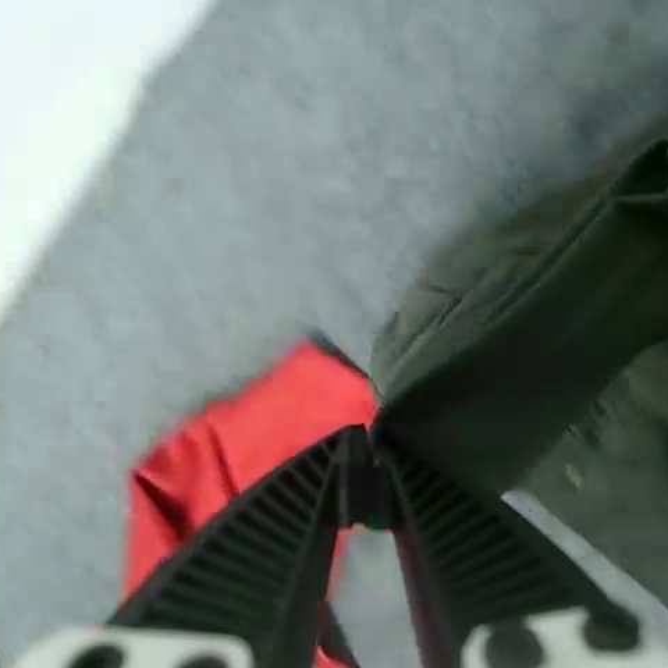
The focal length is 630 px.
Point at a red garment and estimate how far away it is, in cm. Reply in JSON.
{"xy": [199, 482], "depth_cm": 32.1}
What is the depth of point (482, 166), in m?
0.280
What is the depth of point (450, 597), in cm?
8.6
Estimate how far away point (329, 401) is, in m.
0.302
